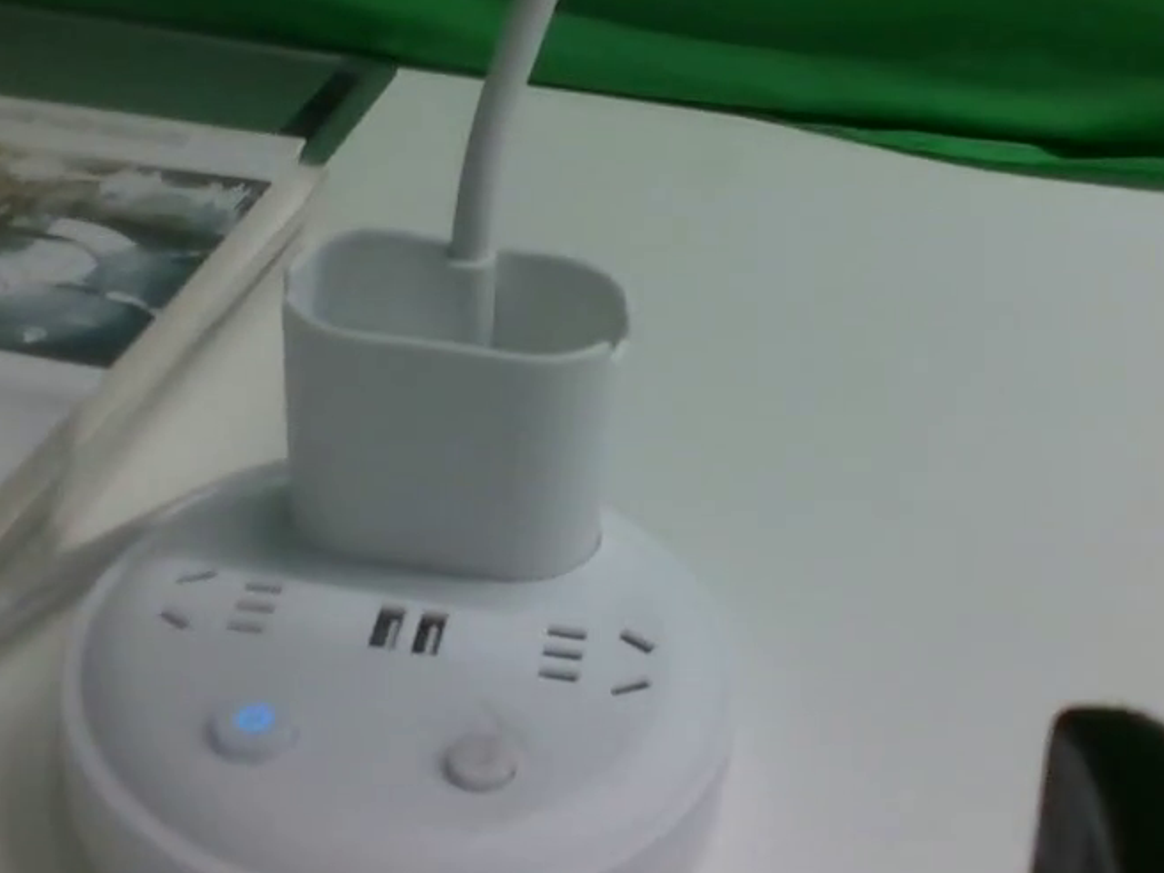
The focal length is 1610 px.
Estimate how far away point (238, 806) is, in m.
0.276
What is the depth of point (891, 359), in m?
0.486
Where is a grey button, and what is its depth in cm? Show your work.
Location: (254, 730)
Opposite edges: (210, 731), (297, 731)
Span in pixels = 297 - 210 = 87 px
Real span ≈ 1.5 cm
Distance = focal length * real span / span in pixels = 1610 * 1.5 / 87 = 27.8 cm
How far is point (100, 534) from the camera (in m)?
0.381
